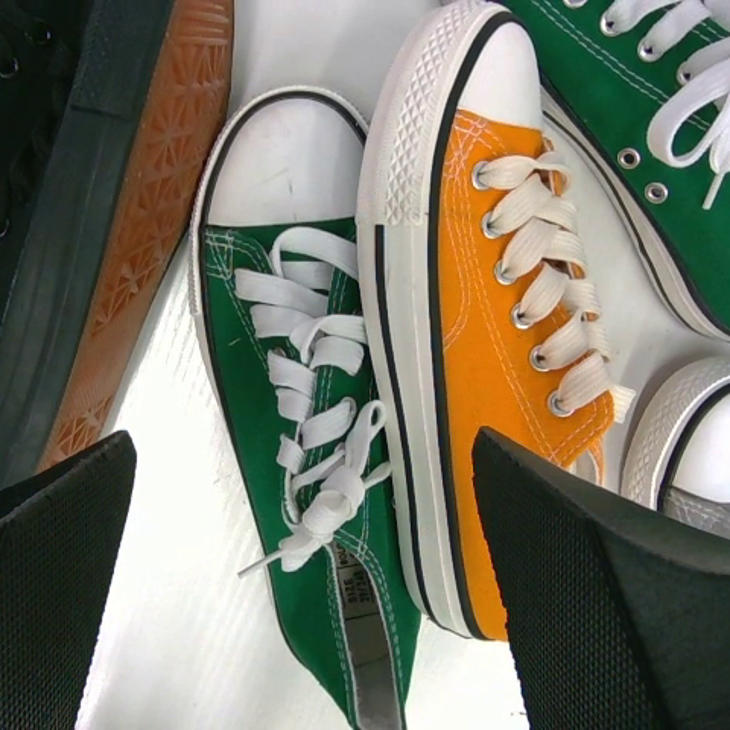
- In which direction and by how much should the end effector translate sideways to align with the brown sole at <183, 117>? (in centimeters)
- Left: 3.9 centimeters.
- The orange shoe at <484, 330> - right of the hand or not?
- Yes.
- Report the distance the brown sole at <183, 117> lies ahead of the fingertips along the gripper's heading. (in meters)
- About 0.111 meters.
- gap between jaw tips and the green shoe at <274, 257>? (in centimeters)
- About 9.4 centimeters.
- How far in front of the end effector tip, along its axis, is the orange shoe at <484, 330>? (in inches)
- About 2.1 inches.
